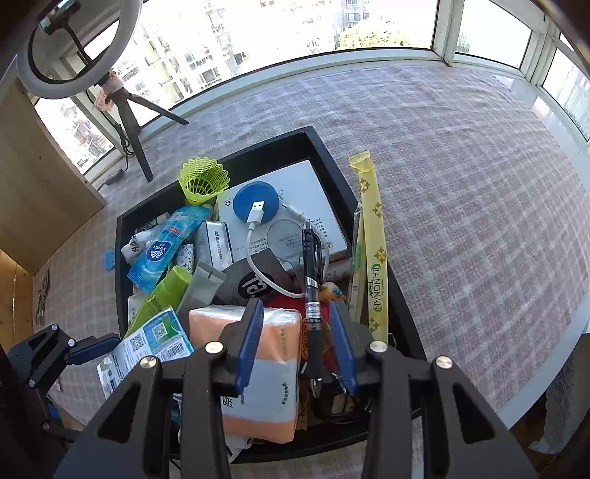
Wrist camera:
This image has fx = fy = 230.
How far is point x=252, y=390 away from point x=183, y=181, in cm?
approx 24.7 cm
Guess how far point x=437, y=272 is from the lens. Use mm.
241 mm or so.
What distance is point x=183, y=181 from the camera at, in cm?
Depth: 25.3 cm.
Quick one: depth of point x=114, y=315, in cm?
Point x=114, y=315 sits about 29.2 cm away.
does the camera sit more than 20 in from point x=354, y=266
no
